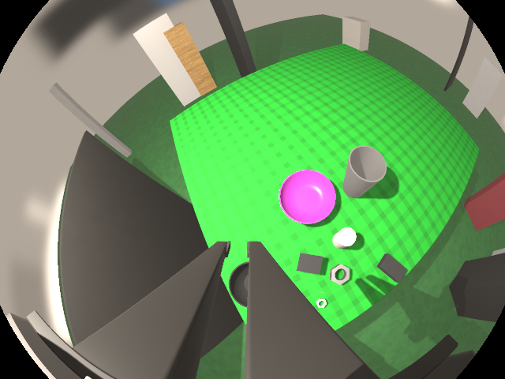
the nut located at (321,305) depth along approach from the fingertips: 0.138 metres
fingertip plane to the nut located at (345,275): 0.155 metres
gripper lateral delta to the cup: 0.262 metres right
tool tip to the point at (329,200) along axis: 0.240 metres
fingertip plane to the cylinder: 0.158 metres
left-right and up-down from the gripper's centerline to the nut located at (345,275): 0.200 metres right, then 0.159 metres down
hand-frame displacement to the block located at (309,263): 0.122 metres right, then 0.130 metres down, then 0.175 metres forward
